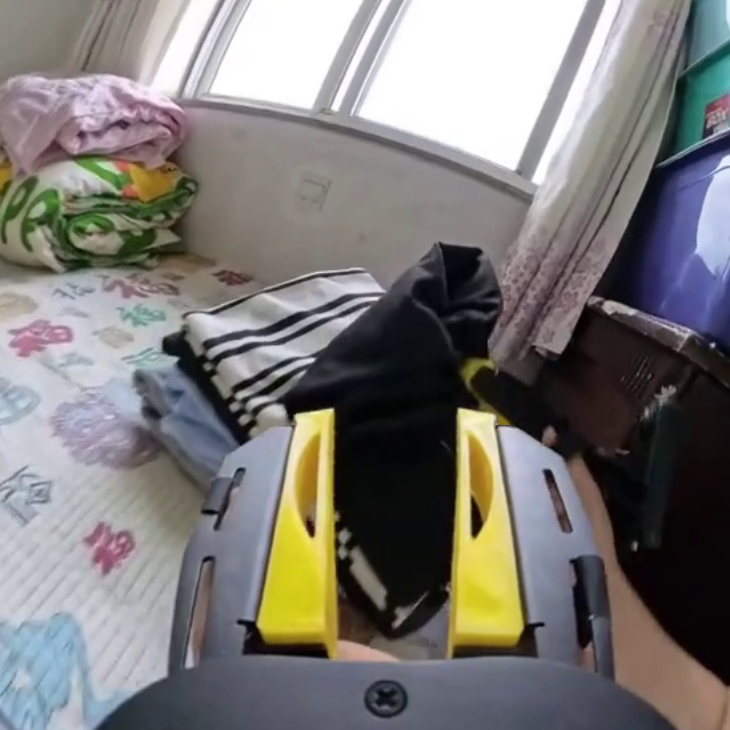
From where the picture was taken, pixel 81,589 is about 29.2 centimetres away.
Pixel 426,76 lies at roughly 142.1 centimetres from the camera.
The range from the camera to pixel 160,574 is 35.2 centimetres.
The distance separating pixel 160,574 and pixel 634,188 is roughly 136.3 centimetres.
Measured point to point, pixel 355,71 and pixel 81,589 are 203.9 centimetres apart.
